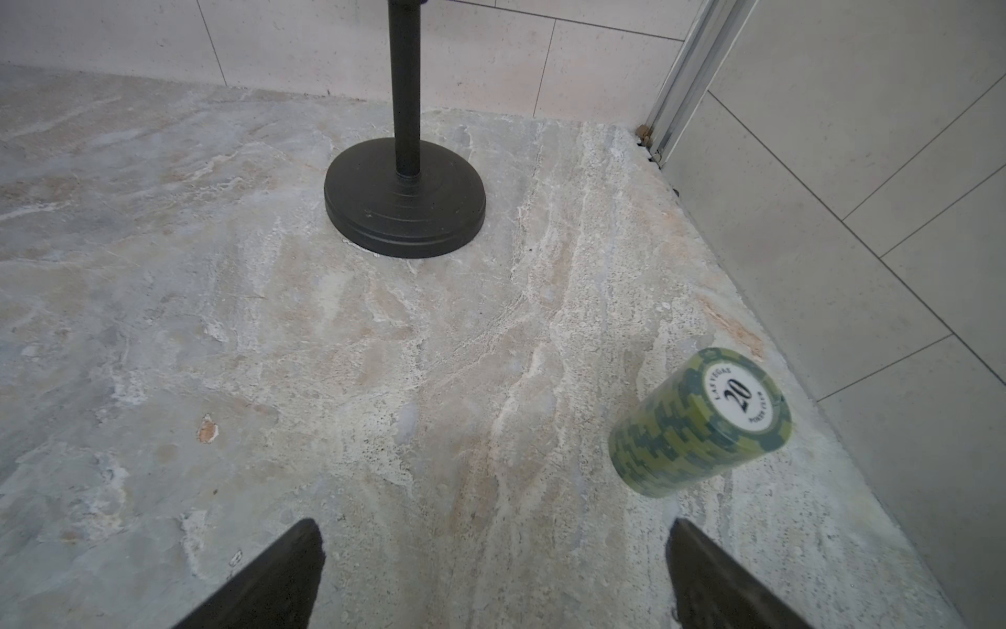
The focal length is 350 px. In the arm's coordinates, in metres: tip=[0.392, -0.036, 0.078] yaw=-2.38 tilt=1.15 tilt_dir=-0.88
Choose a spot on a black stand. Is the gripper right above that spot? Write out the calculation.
Black stand: at (406, 210)
Where the gripper would land: (464, 571)
Gap right in the picture: about -0.051 m
Gap up in the picture: about 0.191 m
Picture right, in the arm's axes = (cos(yaw), sin(yaw)) = (cos(-2.38), sin(-2.38)) = (-0.724, -0.690)
Picture up, in the arm's axes = (-sin(yaw), cos(yaw)) = (0.690, -0.724)
Move = gap right * picture right + gap up * picture up = -0.051 * (-0.724, -0.690) + 0.191 * (0.690, -0.724) = (0.169, -0.103) m
Target = tip + move = (0.392, -0.036) + (0.169, -0.103) = (0.561, -0.139) m
Distance to move = sqrt(0.169^2 + (-0.103)^2) = 0.198 m
Lined up (within 0.02 m)? 0.198 >= 0.02, so no
